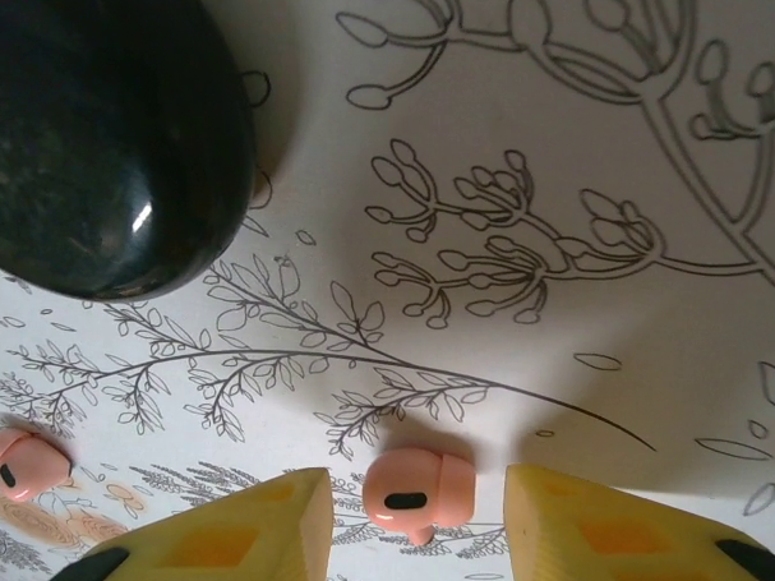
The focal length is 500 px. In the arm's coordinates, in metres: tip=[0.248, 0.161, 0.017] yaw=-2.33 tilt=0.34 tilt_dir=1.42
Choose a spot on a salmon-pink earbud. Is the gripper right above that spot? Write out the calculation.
Salmon-pink earbud: at (418, 488)
Where the gripper would land: (418, 488)
Error right in the image: about 0.001 m
Error up in the image: about 0.002 m
Image right, in the arm's axes = (cos(yaw), sin(yaw)) = (cos(-2.33), sin(-2.33)) = (-0.688, -0.725)
Image up, in the arm's axes = (-sin(yaw), cos(yaw)) = (0.725, -0.688)
Move = error right * image right + error up * image up = 0.001 * (-0.688, -0.725) + 0.002 * (0.725, -0.688) = (0.001, -0.002) m
New position = tip + move = (0.248, 0.161) + (0.001, -0.002) = (0.249, 0.159) m
Length of the move = sqrt(0.001^2 + (-0.002)^2) = 0.002 m
Lined up (within 0.02 m)? 0.002 < 0.02, so yes
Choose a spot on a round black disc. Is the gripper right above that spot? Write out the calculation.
Round black disc: at (116, 134)
Where the gripper would land: (418, 488)
Error right in the image: about -0.026 m
Error up in the image: about 0.069 m
Image right, in the arm's axes = (cos(yaw), sin(yaw)) = (cos(-2.33), sin(-2.33)) = (-0.688, -0.725)
Image up, in the arm's axes = (-sin(yaw), cos(yaw)) = (0.725, -0.688)
Move = error right * image right + error up * image up = -0.026 * (-0.688, -0.725) + 0.069 * (0.725, -0.688) = (0.068, -0.029) m
New position = tip + move = (0.248, 0.161) + (0.068, -0.029) = (0.316, 0.132) m
Length of the move = sqrt(0.068^2 + (-0.029)^2) = 0.074 m
Lined up (within 0.02 m)? 0.074 >= 0.02, so no
